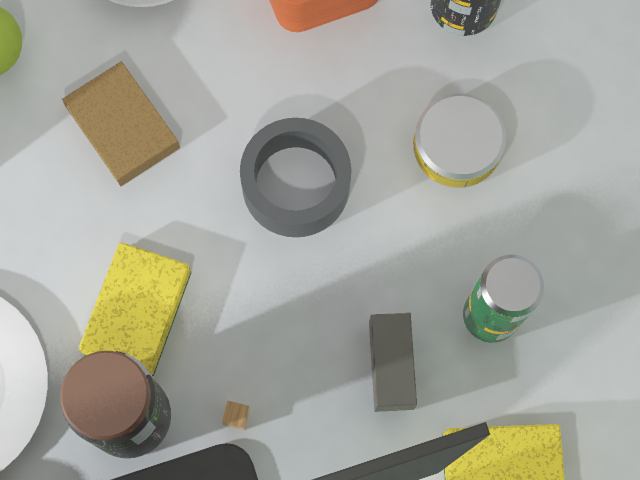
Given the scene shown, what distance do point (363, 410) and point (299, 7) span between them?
379 mm

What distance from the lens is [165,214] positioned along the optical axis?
123.0 centimetres

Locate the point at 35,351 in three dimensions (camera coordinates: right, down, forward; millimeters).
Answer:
(-257, 101, 1179)

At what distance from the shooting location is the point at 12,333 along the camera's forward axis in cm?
118.7

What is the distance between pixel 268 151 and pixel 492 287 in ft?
0.89

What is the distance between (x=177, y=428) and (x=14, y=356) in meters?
0.16

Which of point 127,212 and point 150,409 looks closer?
point 150,409

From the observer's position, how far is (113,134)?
4.015ft

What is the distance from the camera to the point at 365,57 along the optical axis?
50.04 inches

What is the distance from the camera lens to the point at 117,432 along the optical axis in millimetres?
1026

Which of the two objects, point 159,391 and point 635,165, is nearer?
point 159,391

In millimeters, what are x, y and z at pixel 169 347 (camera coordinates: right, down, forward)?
(-138, 99, 1198)

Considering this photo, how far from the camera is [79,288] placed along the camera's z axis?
3.974 feet

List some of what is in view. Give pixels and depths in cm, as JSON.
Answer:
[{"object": "sponge", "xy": [136, 305], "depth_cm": 118.1}, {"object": "can", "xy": [503, 298], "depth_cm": 107.6}]

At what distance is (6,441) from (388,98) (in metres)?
0.48

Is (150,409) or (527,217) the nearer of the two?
(150,409)

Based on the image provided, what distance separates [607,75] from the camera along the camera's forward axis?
1269mm

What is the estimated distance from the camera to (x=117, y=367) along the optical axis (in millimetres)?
1039
